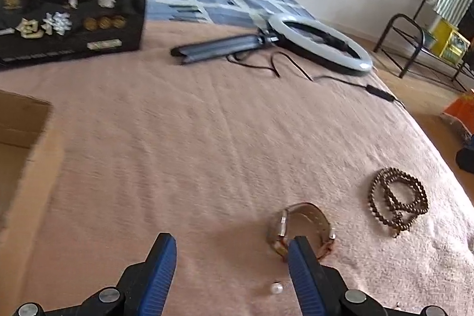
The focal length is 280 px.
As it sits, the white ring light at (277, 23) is 3.2 cm tall.
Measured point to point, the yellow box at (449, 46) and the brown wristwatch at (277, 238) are 223.4 cm apart.
